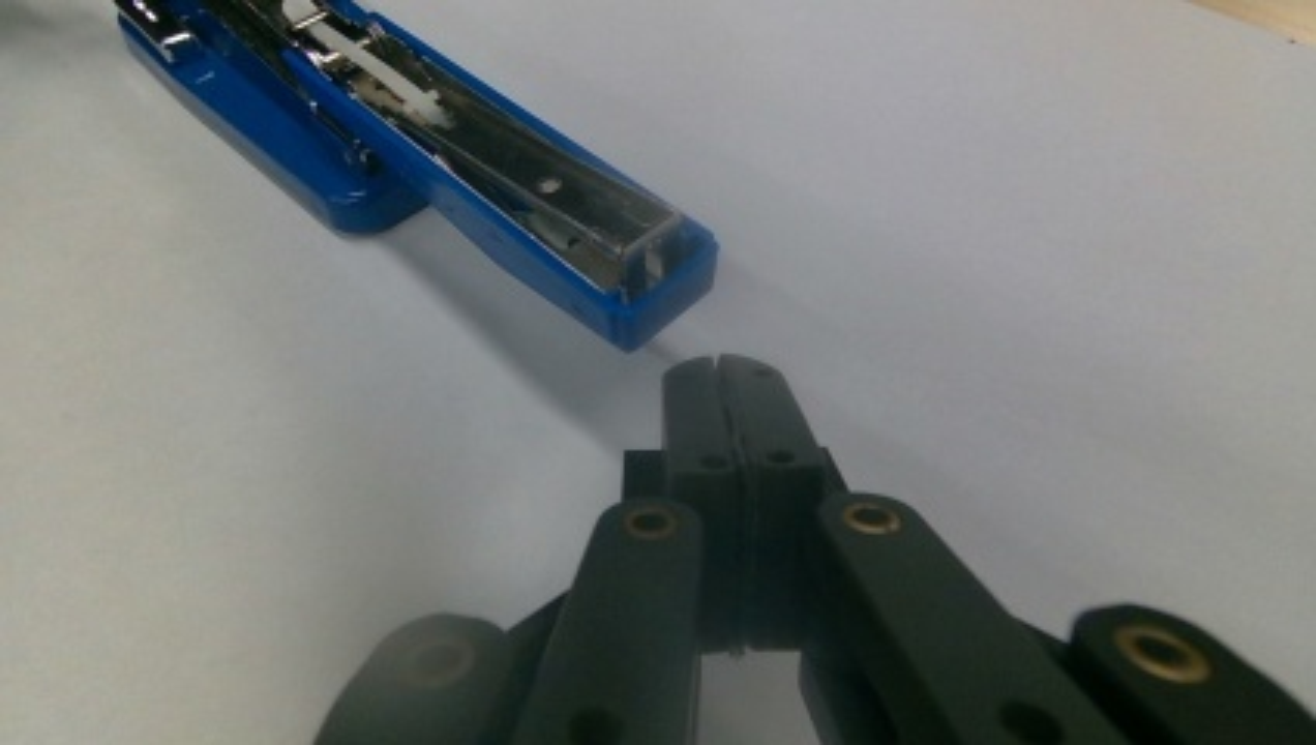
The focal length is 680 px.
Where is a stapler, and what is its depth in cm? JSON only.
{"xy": [451, 147], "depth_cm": 13.2}
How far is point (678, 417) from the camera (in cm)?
8.8
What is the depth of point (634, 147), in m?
0.182
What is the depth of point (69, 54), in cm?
20.5
